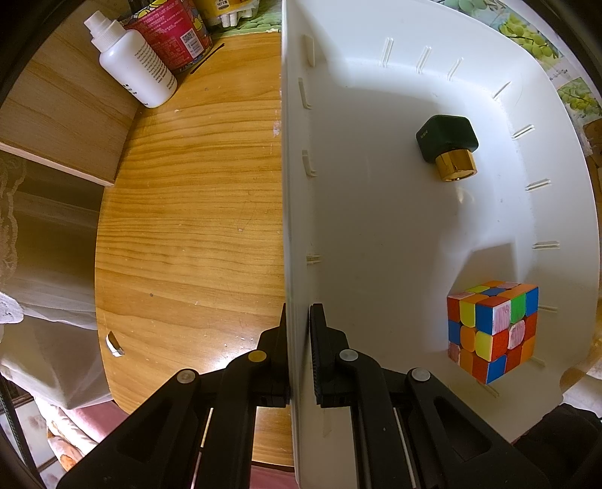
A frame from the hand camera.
How far is the surface at 341,79 beyond the surface at 315,310 as seen from the camera?
Options: 3.4 cm | 6.1 cm
Answer:
6.1 cm
At what distance from the camera does the surface at 489,237 appear?
Options: 8.3 cm | 16.9 cm
Answer:
16.9 cm
Depth estimate for the surface at 406,166, please.
Options: 17.7 cm | 36.5 cm | 75.4 cm
Answer:
17.7 cm
The surface at 397,215 is how far from the camera?
Options: 11.5 cm | 17.8 cm | 7.5 cm | 27.4 cm
Answer:
17.8 cm
please estimate depth for the surface at 391,287
Options: 64.2 cm | 33.7 cm | 122.6 cm | 17.6 cm
Answer:
17.6 cm
Please report the distance between the lens and the surface at 190,351.
Options: 33.9 cm | 19.5 cm
Answer:
19.5 cm
